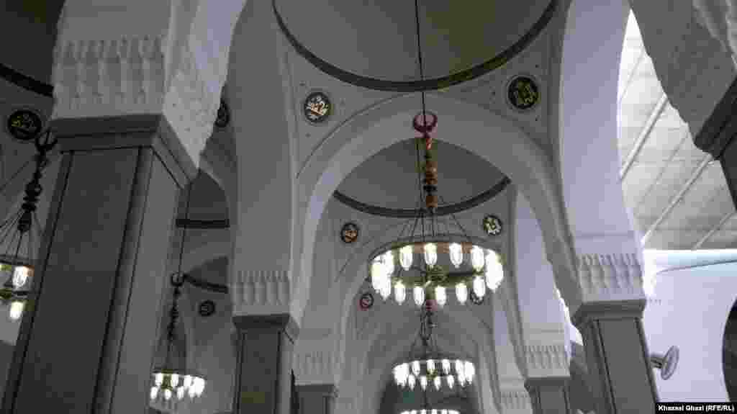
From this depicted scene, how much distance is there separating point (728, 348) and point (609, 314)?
10.0 metres

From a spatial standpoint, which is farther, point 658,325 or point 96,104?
point 658,325

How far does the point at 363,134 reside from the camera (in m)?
7.76

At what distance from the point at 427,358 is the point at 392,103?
21.1 ft

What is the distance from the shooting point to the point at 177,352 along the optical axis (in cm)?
1394

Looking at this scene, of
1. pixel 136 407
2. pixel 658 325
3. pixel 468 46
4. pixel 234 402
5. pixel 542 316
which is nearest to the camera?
pixel 136 407

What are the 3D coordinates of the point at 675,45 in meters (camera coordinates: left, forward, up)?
(-1.66, 3.30, 0.87)

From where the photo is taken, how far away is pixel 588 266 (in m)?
6.55

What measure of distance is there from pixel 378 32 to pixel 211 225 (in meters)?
5.25

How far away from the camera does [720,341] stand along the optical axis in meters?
11.9

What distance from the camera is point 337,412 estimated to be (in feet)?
41.5

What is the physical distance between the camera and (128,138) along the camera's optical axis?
11.1 feet

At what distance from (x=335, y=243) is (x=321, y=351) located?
1.85 meters

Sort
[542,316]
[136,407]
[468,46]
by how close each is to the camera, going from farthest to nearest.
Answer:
1. [542,316]
2. [468,46]
3. [136,407]

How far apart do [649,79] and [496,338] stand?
20.3 feet

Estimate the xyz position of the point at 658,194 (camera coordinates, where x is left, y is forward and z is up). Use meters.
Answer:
(-6.00, 12.60, 0.25)

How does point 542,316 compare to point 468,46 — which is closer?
point 468,46

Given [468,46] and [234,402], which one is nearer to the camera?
[234,402]

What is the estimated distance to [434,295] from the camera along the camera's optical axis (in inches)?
334

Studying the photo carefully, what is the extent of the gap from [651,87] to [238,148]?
268 inches

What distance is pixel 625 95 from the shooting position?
998cm

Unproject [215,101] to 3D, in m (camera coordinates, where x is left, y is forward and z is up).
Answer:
(1.01, 4.04, 0.70)

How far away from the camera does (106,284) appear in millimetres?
3041
